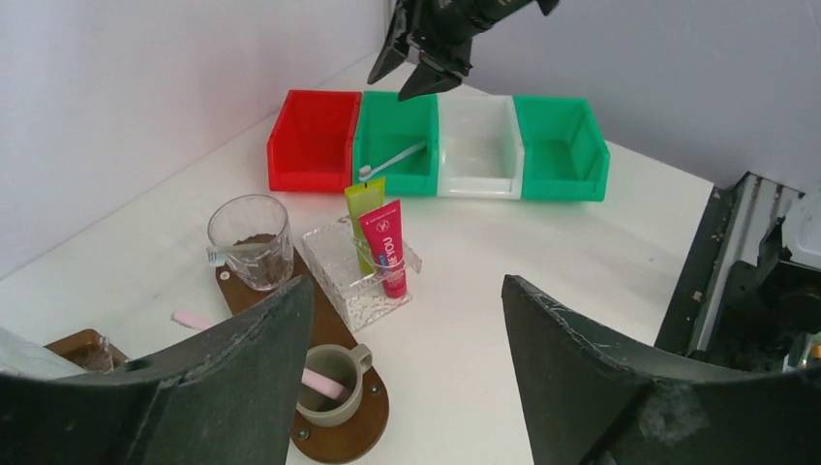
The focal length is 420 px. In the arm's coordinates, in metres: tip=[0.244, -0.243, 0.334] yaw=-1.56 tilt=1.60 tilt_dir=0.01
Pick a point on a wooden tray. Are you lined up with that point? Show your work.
Wooden tray: at (337, 445)
Spot straight below the gripper: below the image
Offset right in the image ≈ -0.067 m
Offset up in the image ≈ 0.022 m
Image right, in the arm's axes = (cos(yaw), sin(yaw)) = (cos(-1.56), sin(-1.56)) = (0.011, -1.000)
Image up, in the arm's axes = (-sin(yaw), cos(yaw)) = (1.000, 0.011)
Move = offset right × image right + offset up × image up = -0.067 × (0.011, -1.000) + 0.022 × (1.000, 0.011) = (0.021, 0.067) m
Target = tip + move = (0.244, -0.243) + (0.021, 0.067) = (0.265, -0.176) m
Distance to move = √(0.021² + 0.067²) = 0.070 m
Lined up (within 0.02 m)? 0.070 ≥ 0.02, so no
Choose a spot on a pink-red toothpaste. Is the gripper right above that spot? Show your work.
Pink-red toothpaste: at (380, 222)
Spot straight below the gripper: below the image
Offset right in the image ≈ -0.028 m
Offset up in the image ≈ 0.199 m
Image right, in the arm's axes = (cos(yaw), sin(yaw)) = (cos(-1.56), sin(-1.56)) = (0.011, -1.000)
Image up, in the arm's axes = (-sin(yaw), cos(yaw)) = (1.000, 0.011)
Move = offset right × image right + offset up × image up = -0.028 × (0.011, -1.000) + 0.199 × (1.000, 0.011) = (0.199, 0.030) m
Target = tip + move = (0.244, -0.243) + (0.199, 0.030) = (0.443, -0.213) m
Distance to move = √(0.199² + 0.030²) = 0.201 m
Lined up (within 0.02 m)? 0.201 ≥ 0.02, so no
